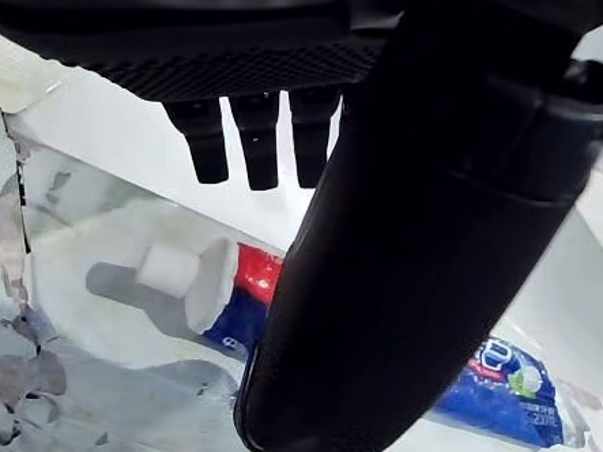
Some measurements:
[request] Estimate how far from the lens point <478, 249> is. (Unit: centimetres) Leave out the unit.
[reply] 5.7
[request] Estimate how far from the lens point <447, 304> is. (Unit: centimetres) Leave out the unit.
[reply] 6.3
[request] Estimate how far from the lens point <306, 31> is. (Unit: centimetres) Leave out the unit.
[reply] 6.2
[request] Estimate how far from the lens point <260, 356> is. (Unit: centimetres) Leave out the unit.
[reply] 8.3
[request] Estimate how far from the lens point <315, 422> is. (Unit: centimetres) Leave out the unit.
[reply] 7.9
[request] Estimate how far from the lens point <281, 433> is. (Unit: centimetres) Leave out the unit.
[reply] 8.4
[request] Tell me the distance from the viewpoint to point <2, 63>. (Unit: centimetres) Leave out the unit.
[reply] 21.5
